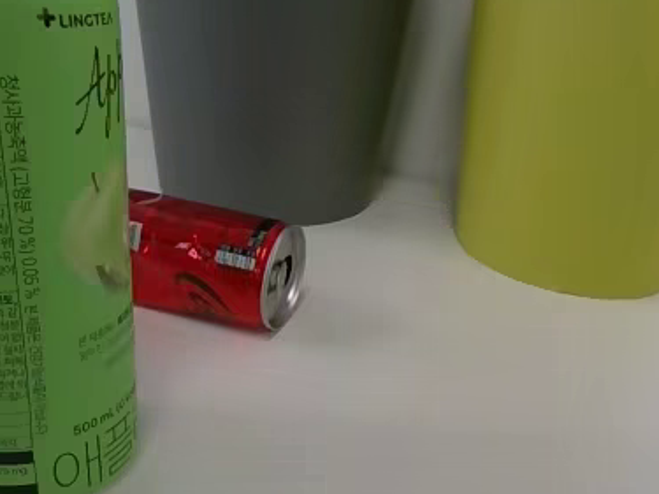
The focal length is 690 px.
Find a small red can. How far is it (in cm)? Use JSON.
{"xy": [215, 261], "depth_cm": 31.0}
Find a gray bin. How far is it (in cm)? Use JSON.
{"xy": [273, 6], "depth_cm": 38.4}
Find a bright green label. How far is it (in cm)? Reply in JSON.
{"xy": [51, 208], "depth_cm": 17.4}
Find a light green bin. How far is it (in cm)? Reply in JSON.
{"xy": [628, 67], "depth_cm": 35.9}
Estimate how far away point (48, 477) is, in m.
0.21
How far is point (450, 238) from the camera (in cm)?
48.8
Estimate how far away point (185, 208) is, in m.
0.32
